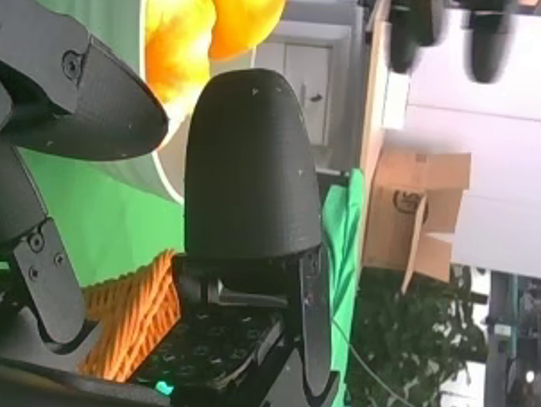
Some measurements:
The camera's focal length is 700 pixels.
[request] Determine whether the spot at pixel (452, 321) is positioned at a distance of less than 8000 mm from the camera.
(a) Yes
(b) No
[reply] a
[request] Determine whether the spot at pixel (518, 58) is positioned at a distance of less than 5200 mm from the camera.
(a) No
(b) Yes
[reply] b
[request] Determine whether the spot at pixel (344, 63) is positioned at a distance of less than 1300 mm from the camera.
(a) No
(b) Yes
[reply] a
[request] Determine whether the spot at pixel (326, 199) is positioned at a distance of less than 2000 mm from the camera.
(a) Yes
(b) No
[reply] a
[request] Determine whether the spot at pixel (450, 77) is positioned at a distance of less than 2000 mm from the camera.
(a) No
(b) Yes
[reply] a
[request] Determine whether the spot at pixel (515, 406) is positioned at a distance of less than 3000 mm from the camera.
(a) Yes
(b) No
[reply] b
